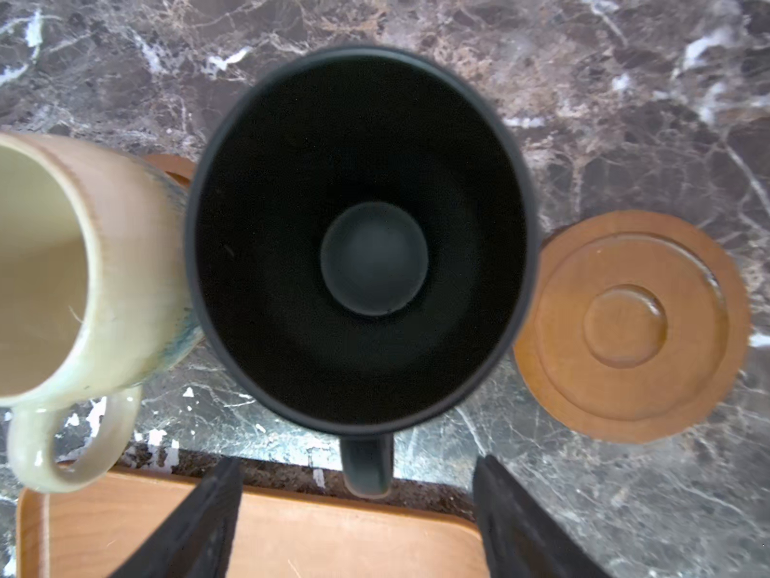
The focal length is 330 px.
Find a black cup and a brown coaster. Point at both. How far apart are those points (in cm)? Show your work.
Black cup: pixel (360, 252), depth: about 17.8 cm
Brown coaster: pixel (630, 326), depth: about 16.6 cm
Difference in the image plane: about 14.3 cm
Depth difference = 17.8 - 16.6 = 1.2 cm
Straight-line distance = sqrt(difference in the image plane^2 + depth difference^2) = sqrt(14.3^2 + 1.2^2) = 14.4 cm
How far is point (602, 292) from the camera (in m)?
0.17
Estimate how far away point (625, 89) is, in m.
0.17
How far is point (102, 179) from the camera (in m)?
0.11
